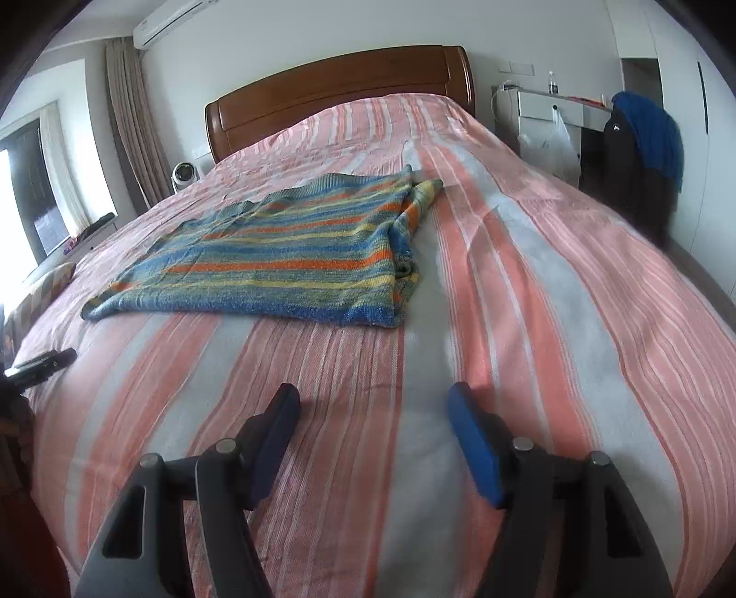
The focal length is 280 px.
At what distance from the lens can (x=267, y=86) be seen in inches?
52.29

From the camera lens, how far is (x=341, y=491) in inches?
3.29

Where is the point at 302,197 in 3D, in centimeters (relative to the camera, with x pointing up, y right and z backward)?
(15.2, -8.7, -33.7)

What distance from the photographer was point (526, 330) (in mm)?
121

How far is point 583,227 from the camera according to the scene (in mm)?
177

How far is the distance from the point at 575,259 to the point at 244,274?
233 mm

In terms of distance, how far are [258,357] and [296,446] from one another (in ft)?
0.187

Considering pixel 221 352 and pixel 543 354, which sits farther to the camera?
pixel 221 352

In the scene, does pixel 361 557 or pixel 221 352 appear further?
pixel 221 352

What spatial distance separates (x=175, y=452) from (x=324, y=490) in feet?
0.246

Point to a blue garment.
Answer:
[653,134]

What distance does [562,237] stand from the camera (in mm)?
171

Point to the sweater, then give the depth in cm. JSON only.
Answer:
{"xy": [276, 258], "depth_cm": 20.6}

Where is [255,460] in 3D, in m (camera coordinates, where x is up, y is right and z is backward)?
(-0.040, -0.032, -0.066)

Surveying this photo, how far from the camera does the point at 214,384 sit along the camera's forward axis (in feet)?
0.415

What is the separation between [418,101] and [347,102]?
0.466m

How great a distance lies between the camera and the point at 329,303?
15.5cm

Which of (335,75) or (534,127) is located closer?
(534,127)

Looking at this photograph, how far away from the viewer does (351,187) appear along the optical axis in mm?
325
